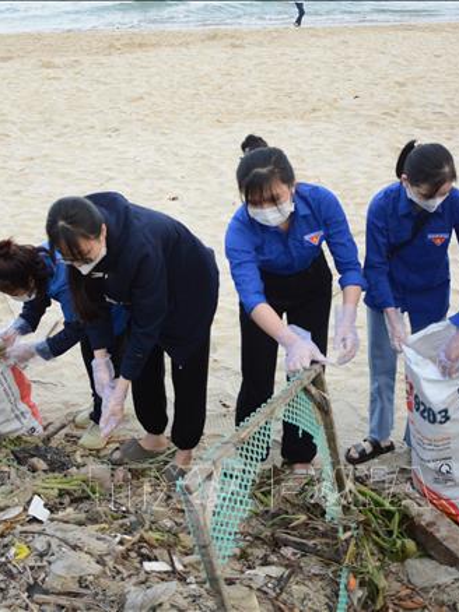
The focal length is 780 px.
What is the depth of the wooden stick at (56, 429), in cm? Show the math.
Endpoints: (40, 440), (70, 416)
Real size ≈ 19.8 cm
Size in pixels = √((70 - 40)² + (440 - 416)²) = 38 px
Distance = focal length · real size / size in pixels = 780 · 19.8 / 38 = 406.4 cm
